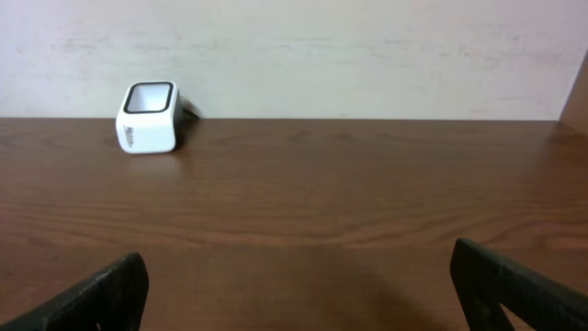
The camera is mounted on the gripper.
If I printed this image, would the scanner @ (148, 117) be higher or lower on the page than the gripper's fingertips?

The scanner @ (148, 117) is higher in the image.

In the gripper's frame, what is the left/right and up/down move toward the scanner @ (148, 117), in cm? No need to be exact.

Go 22 centimetres left and 5 centimetres down.

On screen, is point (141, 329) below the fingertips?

Yes.

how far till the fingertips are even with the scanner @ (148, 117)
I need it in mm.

Roughly 371 millimetres ahead of the tips.

